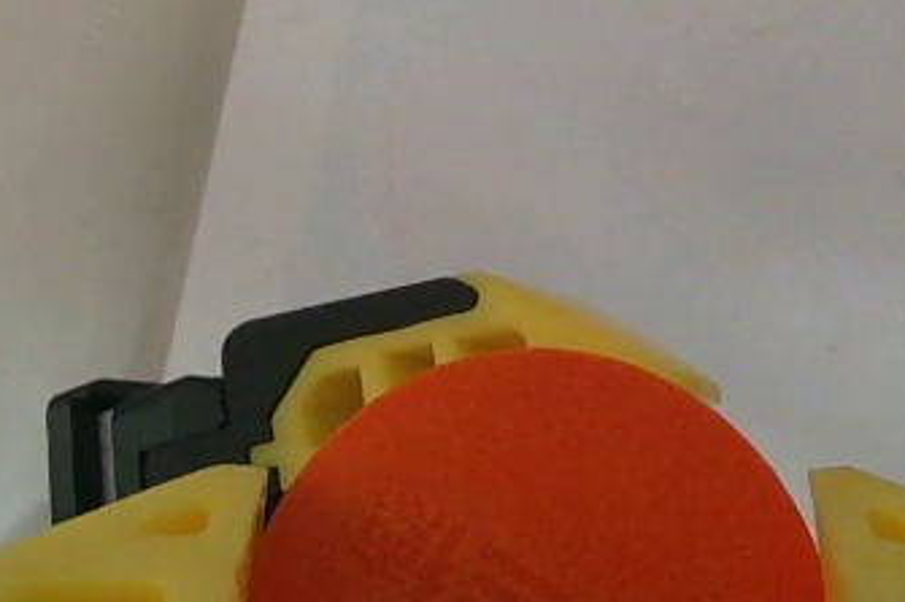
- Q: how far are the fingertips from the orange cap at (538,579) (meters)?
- 0.012 m.
